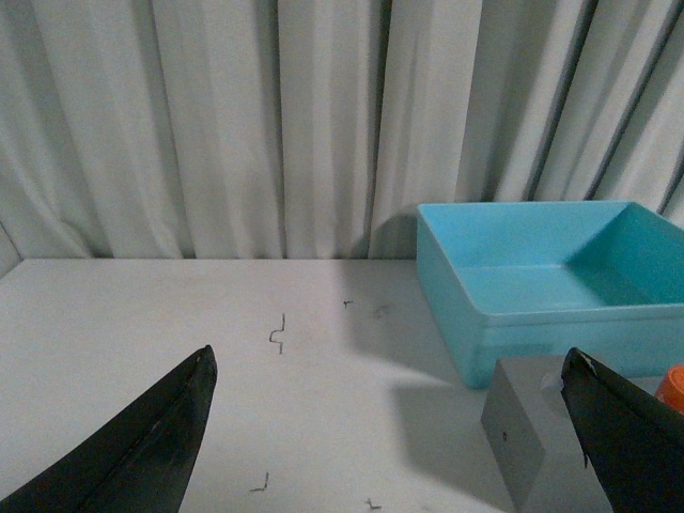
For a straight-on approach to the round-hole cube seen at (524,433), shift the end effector 12.4 centimeters to the right and 19.3 centimeters down.
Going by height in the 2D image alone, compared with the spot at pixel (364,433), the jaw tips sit higher.
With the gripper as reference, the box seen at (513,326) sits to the right.
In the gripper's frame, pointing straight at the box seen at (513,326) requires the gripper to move down.
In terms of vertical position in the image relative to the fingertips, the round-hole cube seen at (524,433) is further down.
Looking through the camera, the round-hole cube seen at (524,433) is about 30.9 centimeters away.
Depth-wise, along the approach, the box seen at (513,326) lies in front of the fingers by 21.8 centimeters.
